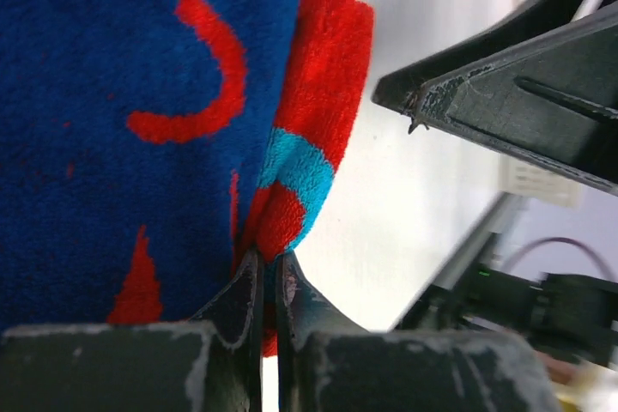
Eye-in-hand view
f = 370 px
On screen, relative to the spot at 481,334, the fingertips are higher.
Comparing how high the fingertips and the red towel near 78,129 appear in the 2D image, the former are lower.
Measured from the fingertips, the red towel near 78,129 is 0.083m away.
